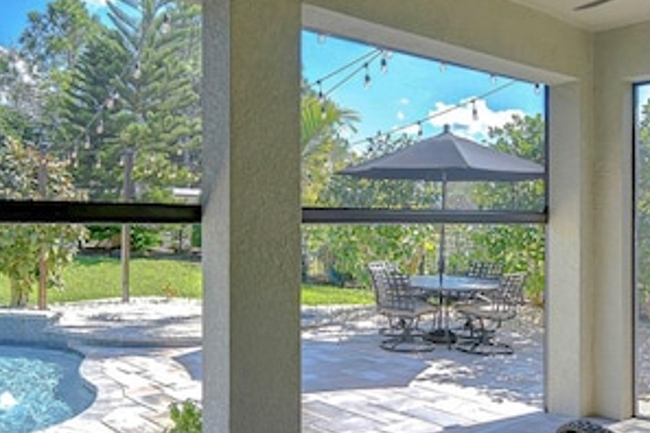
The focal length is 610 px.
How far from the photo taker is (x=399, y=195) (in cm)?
493

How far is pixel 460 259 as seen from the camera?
26.2 feet

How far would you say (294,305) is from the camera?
126 inches

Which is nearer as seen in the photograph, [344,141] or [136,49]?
[136,49]

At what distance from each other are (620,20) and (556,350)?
2648 mm

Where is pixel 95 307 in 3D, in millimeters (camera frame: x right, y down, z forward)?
(-2540, 995, 6402)

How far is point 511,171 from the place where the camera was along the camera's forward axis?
18.7 feet

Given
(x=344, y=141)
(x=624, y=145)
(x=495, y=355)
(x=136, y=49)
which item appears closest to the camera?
(x=136, y=49)

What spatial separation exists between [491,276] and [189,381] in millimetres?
4107

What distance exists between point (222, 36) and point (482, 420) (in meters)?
3.69

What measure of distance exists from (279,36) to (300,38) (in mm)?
149

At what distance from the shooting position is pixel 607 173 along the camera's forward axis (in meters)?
5.36

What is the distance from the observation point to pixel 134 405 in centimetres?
488

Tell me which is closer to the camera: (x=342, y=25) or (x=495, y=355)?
(x=342, y=25)

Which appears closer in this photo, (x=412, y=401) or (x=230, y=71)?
(x=230, y=71)

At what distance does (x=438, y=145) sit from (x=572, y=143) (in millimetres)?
1027

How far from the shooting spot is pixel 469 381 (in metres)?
6.25

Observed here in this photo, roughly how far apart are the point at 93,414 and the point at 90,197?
7.49ft

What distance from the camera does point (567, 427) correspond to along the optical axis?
293 centimetres

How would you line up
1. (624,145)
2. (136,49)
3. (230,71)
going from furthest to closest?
(624,145) → (136,49) → (230,71)

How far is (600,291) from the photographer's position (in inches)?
214

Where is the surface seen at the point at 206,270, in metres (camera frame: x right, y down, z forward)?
(-0.60, 0.26, 2.99)

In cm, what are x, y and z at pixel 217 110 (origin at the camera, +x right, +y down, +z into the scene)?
(-54, -52, 293)
